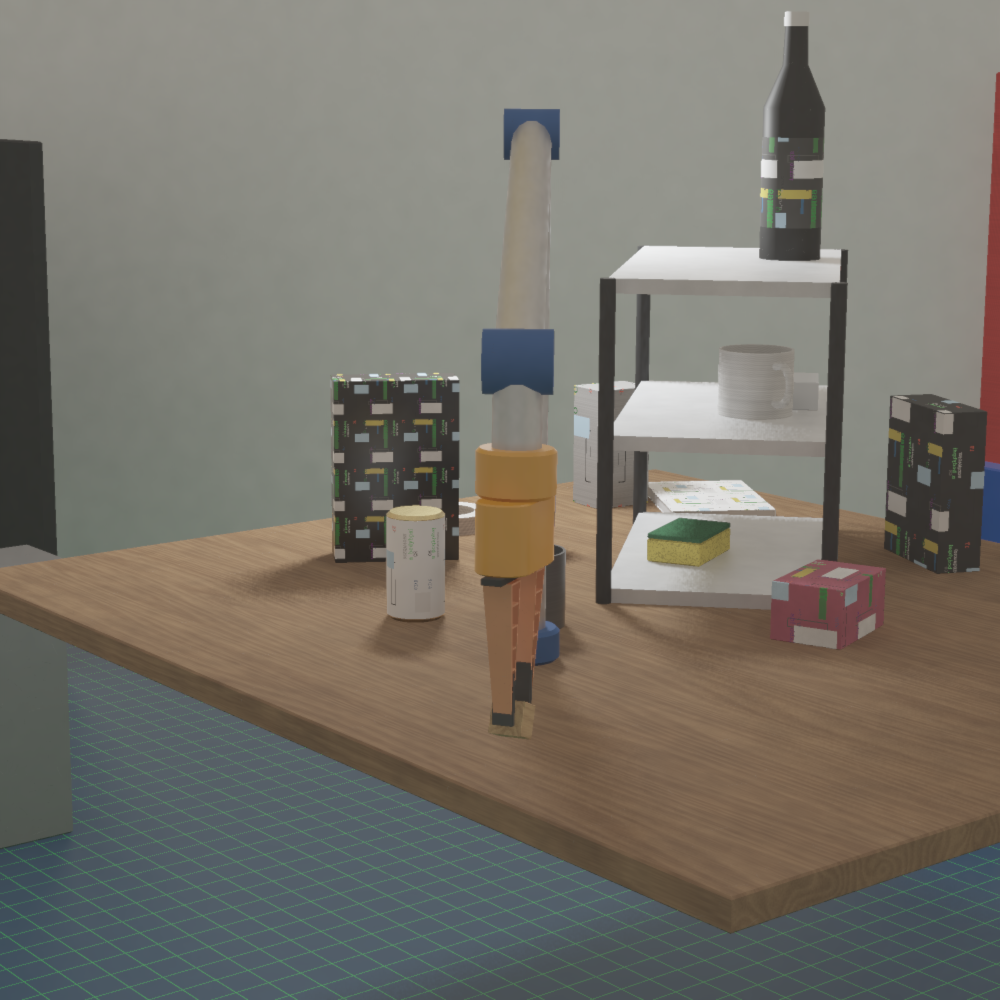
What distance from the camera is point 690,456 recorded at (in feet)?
19.330

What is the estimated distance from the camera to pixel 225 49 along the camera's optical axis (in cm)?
574.8

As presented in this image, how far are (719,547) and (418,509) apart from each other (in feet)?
1.445

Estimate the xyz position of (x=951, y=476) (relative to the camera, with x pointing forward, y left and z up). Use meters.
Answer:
(2.657, -0.553, 0.029)

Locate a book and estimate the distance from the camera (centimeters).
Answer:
(708, 498), 305.5 centimeters

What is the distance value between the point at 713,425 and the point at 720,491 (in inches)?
21.78

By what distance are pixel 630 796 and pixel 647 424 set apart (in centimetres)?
78.8

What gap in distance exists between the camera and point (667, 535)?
2.643 metres

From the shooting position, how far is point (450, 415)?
8.868ft

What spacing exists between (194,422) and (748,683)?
12.884 feet

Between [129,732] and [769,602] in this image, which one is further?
[129,732]

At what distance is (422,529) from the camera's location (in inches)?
94.85

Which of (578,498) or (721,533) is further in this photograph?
(578,498)

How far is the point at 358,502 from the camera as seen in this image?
2.709m

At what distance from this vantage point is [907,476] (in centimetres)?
274.1

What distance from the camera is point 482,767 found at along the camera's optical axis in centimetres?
193.4

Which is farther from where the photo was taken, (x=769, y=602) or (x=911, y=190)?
(x=911, y=190)

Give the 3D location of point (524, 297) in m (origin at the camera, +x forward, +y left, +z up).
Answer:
(1.820, -0.021, 0.170)
